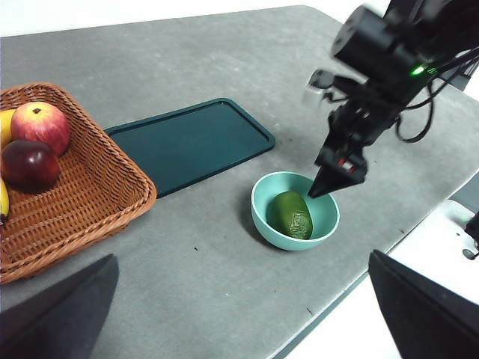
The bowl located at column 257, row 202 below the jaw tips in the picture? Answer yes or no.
No.
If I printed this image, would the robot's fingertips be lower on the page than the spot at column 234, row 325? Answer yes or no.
No.
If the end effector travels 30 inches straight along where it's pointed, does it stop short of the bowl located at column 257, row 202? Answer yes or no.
no
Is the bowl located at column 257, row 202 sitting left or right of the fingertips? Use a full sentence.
With respect to the fingers, the bowl located at column 257, row 202 is located on the right.
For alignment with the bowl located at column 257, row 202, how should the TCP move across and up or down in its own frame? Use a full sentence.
To center the bowl located at column 257, row 202 on the tool axis, the gripper moves 0.7 inches right and 5.0 inches down.
